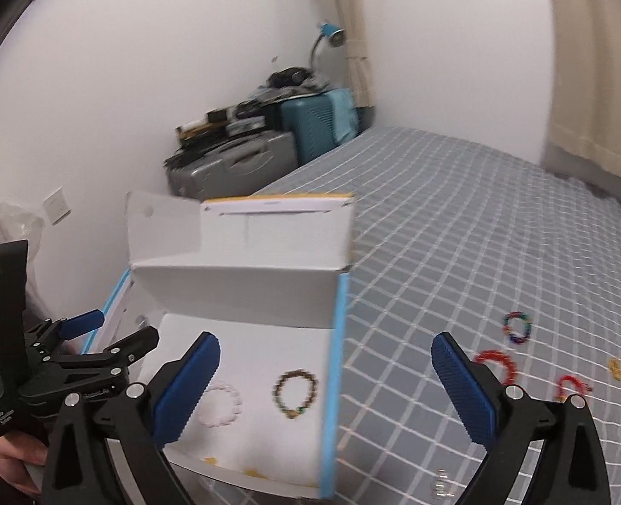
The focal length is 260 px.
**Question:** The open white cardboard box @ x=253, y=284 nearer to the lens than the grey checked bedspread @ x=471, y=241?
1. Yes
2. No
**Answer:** 1

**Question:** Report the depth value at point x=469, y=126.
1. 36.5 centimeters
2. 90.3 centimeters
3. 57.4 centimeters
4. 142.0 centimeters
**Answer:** 2

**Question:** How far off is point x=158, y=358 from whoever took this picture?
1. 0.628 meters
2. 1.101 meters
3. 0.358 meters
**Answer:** 3

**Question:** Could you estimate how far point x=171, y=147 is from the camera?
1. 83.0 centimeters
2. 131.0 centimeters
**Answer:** 1

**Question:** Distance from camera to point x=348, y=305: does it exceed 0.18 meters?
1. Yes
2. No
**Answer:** 1

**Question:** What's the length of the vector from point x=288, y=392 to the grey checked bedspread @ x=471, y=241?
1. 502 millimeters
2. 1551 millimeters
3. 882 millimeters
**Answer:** 1

